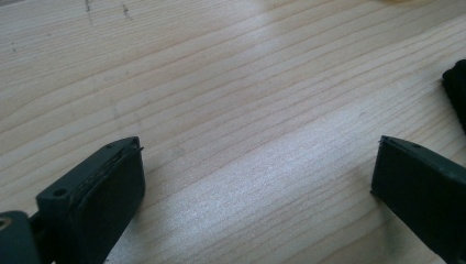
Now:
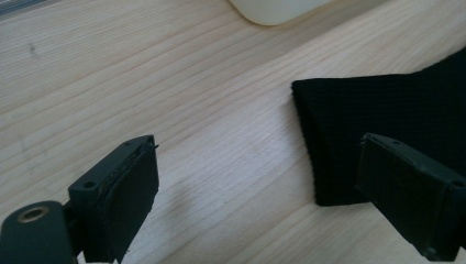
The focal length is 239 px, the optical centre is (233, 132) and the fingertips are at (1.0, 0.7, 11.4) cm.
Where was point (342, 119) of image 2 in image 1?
out of view
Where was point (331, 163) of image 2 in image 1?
out of view
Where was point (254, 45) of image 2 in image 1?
[381, 22]
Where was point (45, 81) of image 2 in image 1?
[139, 44]
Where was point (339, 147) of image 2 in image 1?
out of view
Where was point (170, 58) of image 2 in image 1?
[281, 29]
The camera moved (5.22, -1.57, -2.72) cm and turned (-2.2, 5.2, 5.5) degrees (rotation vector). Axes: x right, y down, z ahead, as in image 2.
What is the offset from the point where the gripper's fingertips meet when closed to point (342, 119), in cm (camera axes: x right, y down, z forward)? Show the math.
Same point in image 1: out of view, so can't triangulate
Depth ≈ 14.2 cm
Right of the camera = (x − centre x) × depth ÷ focal length = (342 − 233) × 14.2 ÷ 239 = 6.5 cm
Down from the camera = (y − centre y) × depth ÷ focal length = (119 − 132) × 14.2 ÷ 239 = -0.8 cm
From the fingertips = (right, down, depth) − fingertips = (6.5, -0.8, 14.2) − (1.0, 0.7, 11.4) = (5.5, -1.5, 2.8) cm
Is that point where the fingertips would close? no
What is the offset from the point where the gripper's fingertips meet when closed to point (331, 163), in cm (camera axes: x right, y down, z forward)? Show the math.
Same point in image 1: out of view, so can't triangulate
Depth ≈ 12.9 cm
Right of the camera = (x − centre x) × depth ÷ focal length = (331 − 233) × 12.9 ÷ 239 = 5.3 cm
Down from the camera = (y − centre y) × depth ÷ focal length = (163 − 132) × 12.9 ÷ 239 = 1.7 cm
From the fingertips = (right, down, depth) − fingertips = (5.3, 1.7, 12.9) − (1.0, 0.7, 11.4) = (4.3, 1.0, 1.5) cm
Is that point where the fingertips would close? maybe
